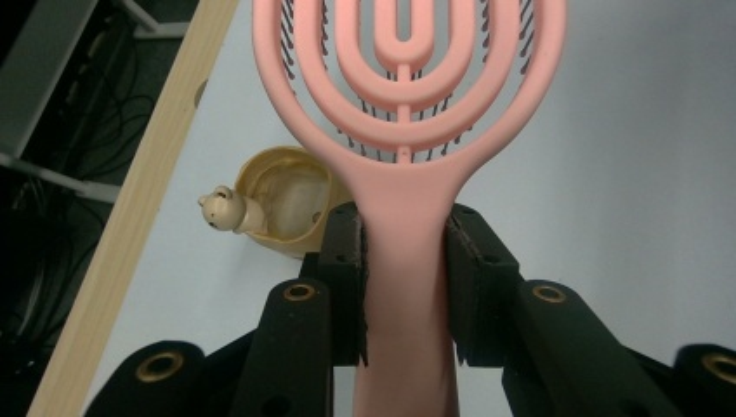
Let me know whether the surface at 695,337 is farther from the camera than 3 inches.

yes

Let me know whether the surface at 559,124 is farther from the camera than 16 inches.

no

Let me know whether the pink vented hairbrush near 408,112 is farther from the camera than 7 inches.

no

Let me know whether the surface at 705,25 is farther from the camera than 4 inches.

yes

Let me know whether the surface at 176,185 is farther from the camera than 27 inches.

no

